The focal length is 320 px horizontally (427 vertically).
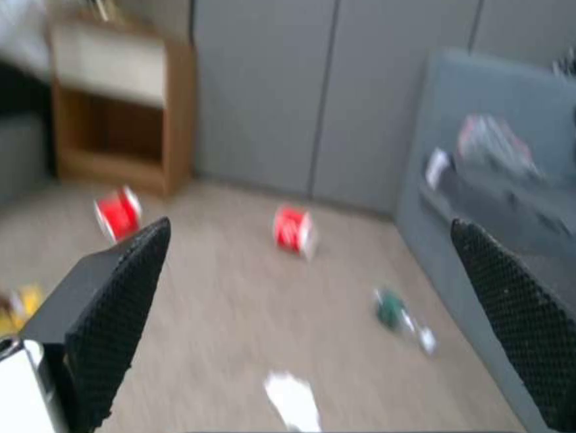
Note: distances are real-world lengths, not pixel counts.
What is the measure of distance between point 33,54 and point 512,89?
5.354ft

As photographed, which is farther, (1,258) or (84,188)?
(84,188)

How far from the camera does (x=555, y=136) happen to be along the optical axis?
49.29 inches

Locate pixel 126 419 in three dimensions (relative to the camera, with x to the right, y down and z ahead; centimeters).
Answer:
(-24.9, 23.4, 48.4)

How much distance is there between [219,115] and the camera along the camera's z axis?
138.7 centimetres

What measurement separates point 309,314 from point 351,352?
130 mm

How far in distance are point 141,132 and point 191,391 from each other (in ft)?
3.395

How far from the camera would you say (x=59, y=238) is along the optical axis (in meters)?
0.865

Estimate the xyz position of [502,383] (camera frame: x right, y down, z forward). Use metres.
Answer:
(0.465, 0.271, 0.692)

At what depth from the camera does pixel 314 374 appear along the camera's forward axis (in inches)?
24.61

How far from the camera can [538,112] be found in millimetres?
1233

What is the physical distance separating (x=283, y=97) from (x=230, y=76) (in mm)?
233

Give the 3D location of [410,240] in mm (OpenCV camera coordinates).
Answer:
(452, 67, 1191)

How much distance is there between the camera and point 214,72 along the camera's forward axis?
1336mm

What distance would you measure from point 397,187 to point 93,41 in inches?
48.62

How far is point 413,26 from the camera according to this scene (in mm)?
1264

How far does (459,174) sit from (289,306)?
0.556 metres

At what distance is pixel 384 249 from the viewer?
1.189 metres

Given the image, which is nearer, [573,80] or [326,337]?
[326,337]

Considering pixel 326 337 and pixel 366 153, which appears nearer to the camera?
pixel 326 337

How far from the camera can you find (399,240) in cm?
127.3
